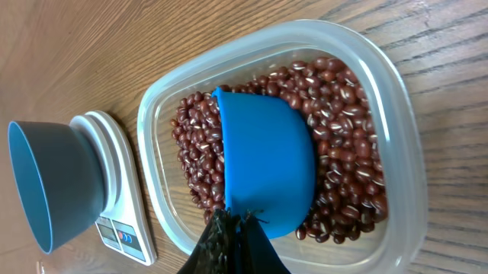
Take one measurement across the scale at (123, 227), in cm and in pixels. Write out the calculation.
Actual size ≈ 21.9 cm
Opposite edges: (93, 111), (132, 258)
Size in pixels = √((132 − 93)² + (258 − 111)²) = 152 px
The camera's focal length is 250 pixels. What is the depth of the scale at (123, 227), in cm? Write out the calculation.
Distance from the camera = focal length × actual size / size in pixels = 250 × 21.9 / 152 = 36.0 cm
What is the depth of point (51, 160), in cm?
25.9
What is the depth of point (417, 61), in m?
0.130
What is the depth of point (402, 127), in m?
0.078
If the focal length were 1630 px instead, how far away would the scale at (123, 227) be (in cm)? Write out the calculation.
Distance from the camera = focal length × actual size / size in pixels = 1630 × 21.9 / 152 = 234.8 cm
